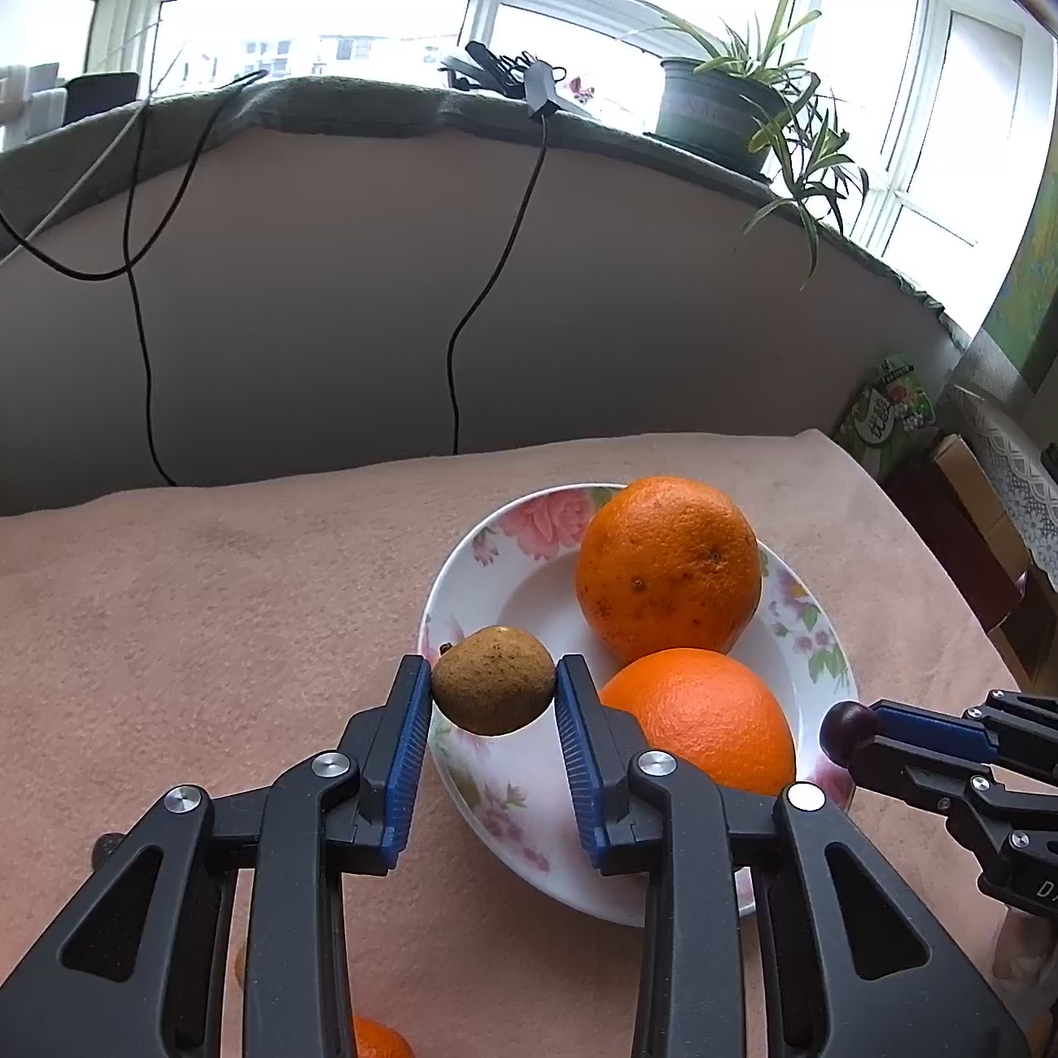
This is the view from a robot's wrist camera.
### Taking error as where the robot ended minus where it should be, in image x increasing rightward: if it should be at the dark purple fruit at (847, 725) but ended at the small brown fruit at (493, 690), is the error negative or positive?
negative

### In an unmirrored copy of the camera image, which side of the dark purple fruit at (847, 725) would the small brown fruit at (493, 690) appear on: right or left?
left

